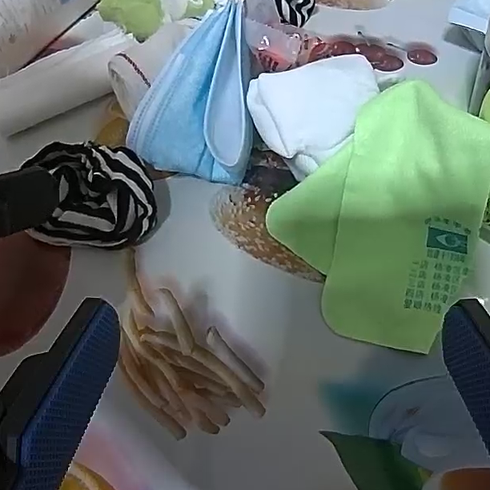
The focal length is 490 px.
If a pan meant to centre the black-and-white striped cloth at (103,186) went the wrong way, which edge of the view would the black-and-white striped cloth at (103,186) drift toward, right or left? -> left
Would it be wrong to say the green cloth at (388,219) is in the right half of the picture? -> no
